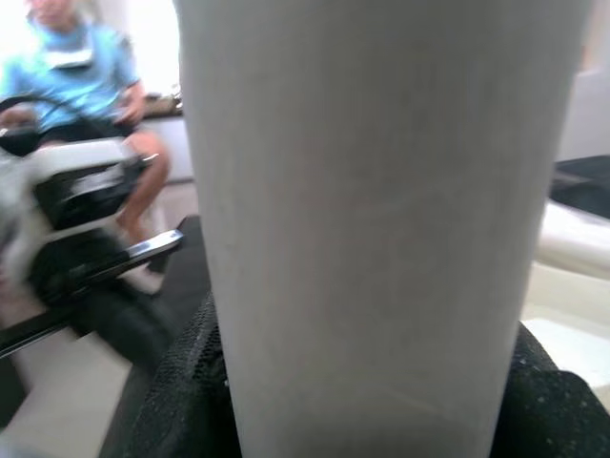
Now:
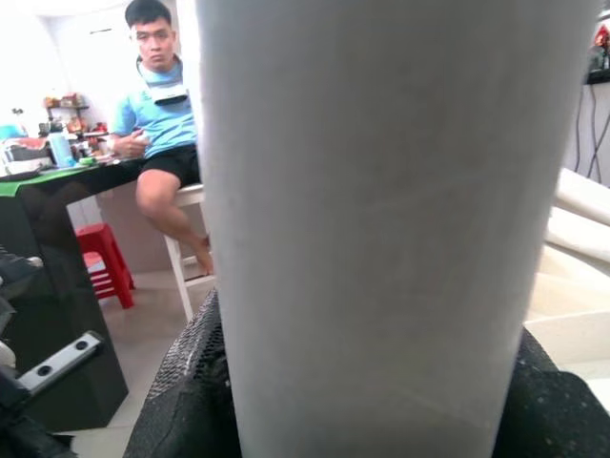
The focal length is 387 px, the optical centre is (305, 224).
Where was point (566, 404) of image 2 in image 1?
on the gripper
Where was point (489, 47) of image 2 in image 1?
out of view
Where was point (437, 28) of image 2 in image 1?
out of view
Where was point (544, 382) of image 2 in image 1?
on the gripper
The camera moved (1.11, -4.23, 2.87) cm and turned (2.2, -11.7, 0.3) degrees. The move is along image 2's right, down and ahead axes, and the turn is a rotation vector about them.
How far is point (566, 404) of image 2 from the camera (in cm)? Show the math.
Match in image 1: it moves with the camera, so can't triangulate
Depth: about 5.9 cm
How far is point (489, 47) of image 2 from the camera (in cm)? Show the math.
Match in image 1: out of view, so can't triangulate
Depth: about 4.5 cm
